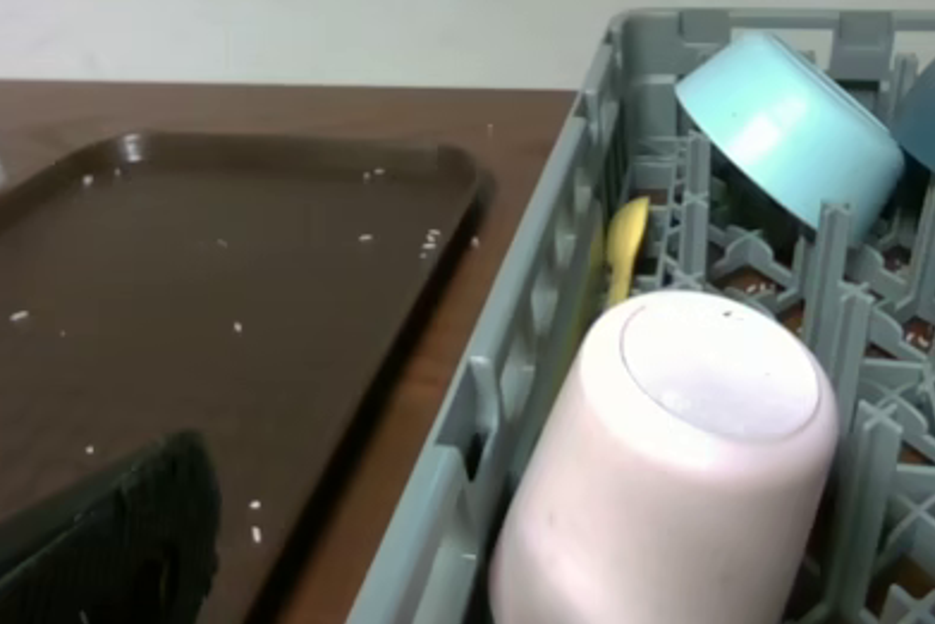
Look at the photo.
Operator: As the image shows it, is the bowl at (799,137) left or right of the brown tray at (185,261)?
Robot: Right.
Operator: With the gripper camera view in mind, would the bowl at (799,137) be narrower than 4 centimeters?
Robot: No.
